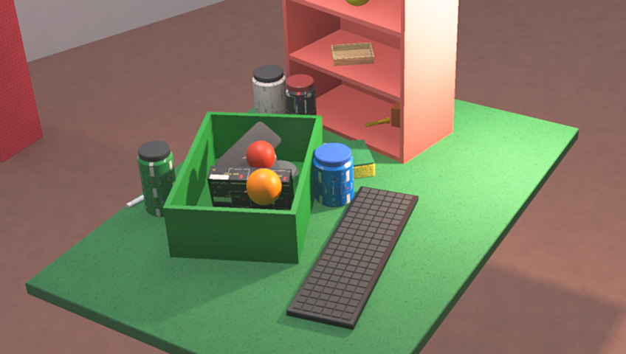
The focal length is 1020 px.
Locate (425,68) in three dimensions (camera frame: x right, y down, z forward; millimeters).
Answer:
(245, -237, 2213)

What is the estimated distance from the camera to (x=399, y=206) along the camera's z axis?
2122 millimetres

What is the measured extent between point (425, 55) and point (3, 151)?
7.835ft

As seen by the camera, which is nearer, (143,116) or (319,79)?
(319,79)

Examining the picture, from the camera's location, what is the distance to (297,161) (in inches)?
90.73

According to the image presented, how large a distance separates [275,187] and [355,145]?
0.334 meters

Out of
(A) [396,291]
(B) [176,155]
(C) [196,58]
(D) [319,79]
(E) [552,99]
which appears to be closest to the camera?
(A) [396,291]

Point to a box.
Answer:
(235,187)

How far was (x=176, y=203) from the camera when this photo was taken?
201.4 centimetres

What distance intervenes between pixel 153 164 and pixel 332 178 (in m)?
0.369

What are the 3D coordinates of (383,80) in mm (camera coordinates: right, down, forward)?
(158, -217, 2275)

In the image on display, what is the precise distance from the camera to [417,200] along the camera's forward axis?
214.8 cm

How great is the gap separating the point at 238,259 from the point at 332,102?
0.648 meters

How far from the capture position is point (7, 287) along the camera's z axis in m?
3.404

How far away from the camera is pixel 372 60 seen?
2.339 meters

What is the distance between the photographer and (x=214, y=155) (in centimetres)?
231.7

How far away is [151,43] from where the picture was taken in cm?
496.8

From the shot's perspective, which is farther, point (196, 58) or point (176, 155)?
point (196, 58)
